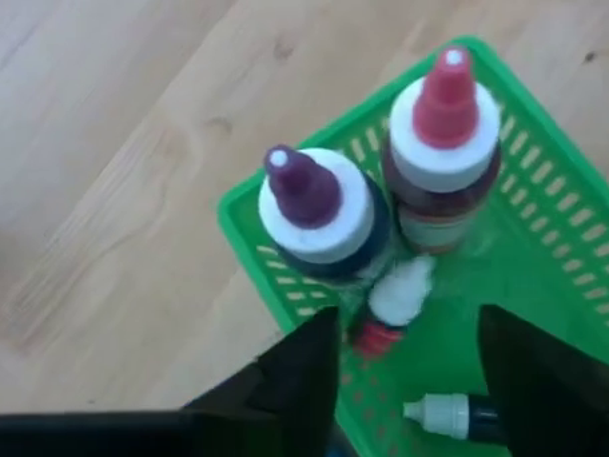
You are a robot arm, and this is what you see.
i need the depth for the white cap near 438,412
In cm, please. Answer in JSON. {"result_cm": 16.7}
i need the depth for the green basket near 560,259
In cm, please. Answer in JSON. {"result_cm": 17.8}
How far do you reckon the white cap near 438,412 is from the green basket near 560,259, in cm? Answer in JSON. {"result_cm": 7.9}
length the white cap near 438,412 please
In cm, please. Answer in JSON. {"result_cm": 2.4}
